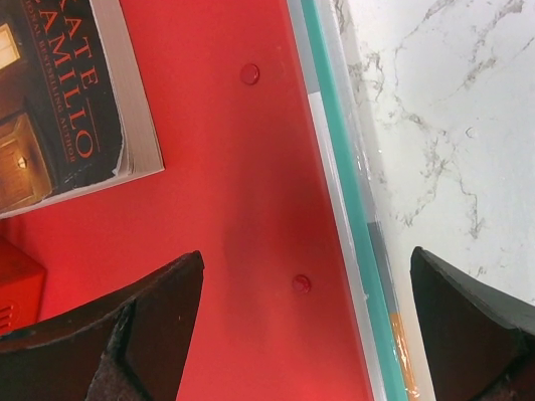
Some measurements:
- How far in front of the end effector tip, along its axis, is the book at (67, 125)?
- 2.5 in
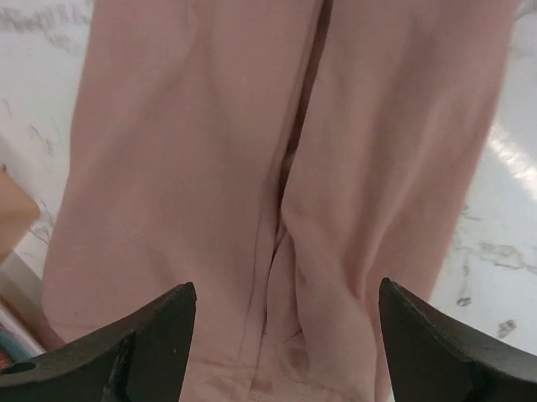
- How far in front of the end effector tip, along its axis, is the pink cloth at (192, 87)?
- 4.0 in
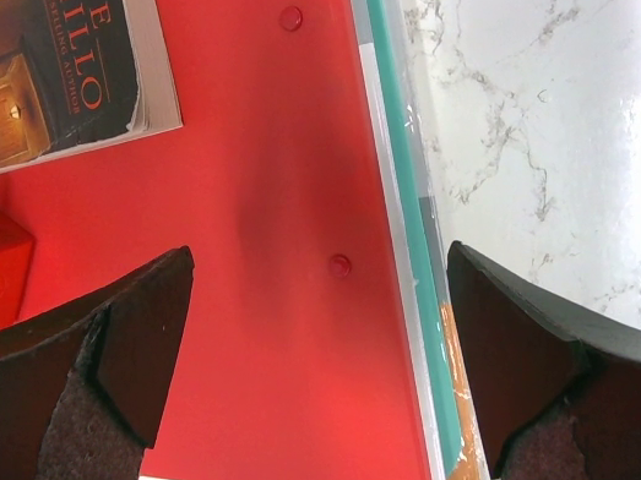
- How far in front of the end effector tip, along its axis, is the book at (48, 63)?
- 3.2 in
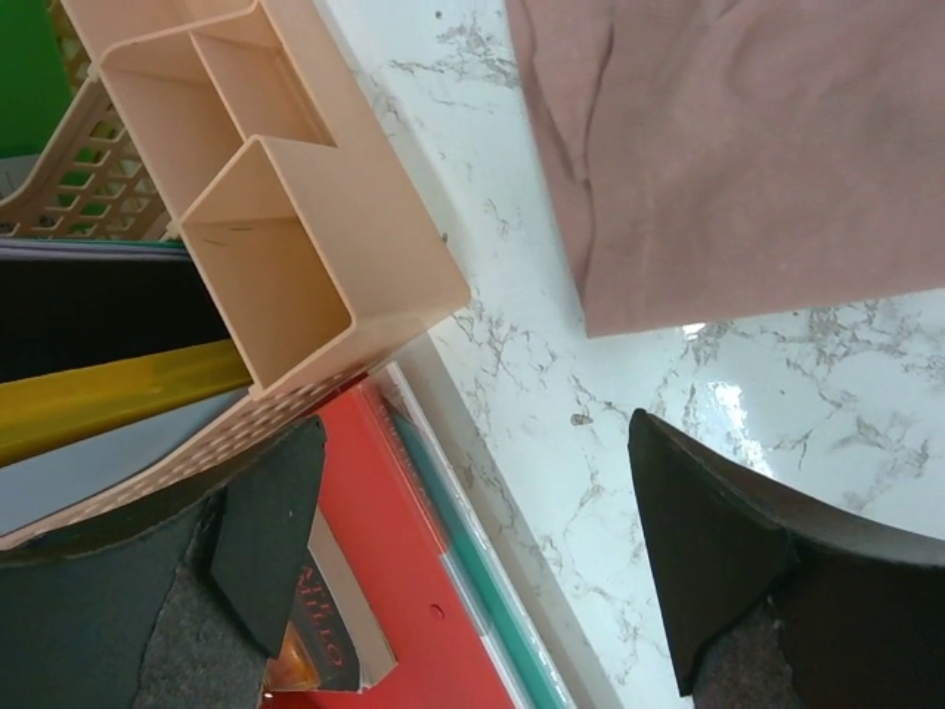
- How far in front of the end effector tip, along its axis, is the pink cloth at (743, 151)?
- 4.7 in
